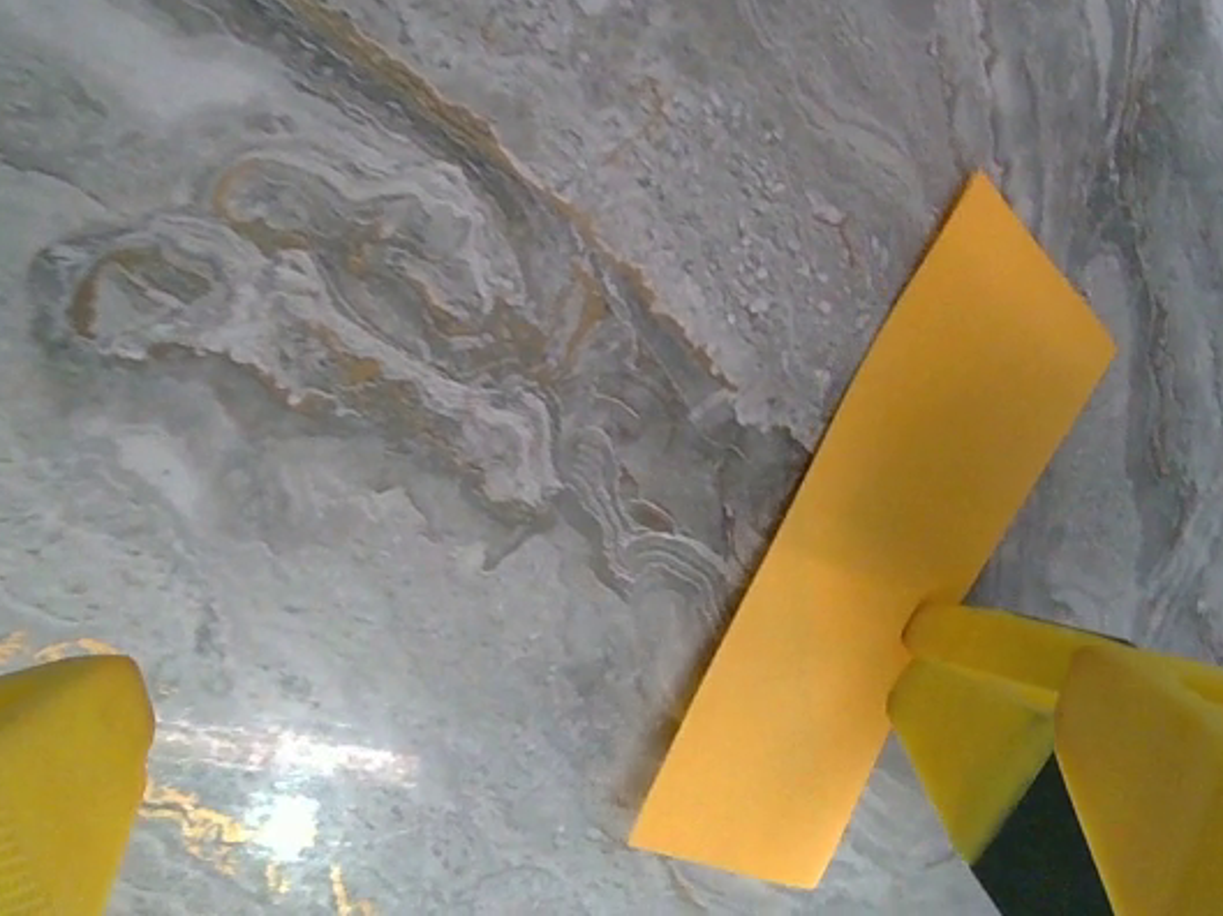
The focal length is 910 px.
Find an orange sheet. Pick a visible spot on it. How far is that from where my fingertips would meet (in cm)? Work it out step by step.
Where the fingertips would meet: at (597, 703), depth ≈ 9.3 cm
Orange sheet: at (976, 378), depth ≈ 27.1 cm
Forward = object depth - fingertip depth = 27.1 - 9.3 = 17.8 cm
Right of the fingertips ≈ 11.6 cm
Down from the fingertips ≈ -3.0 cm
Distance = √(forward² + right² + down²) = √(17.8² + 11.6² + (-3.0)²) = 21.5 cm
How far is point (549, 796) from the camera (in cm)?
21.1
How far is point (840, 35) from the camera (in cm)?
21.1
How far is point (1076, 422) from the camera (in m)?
0.313
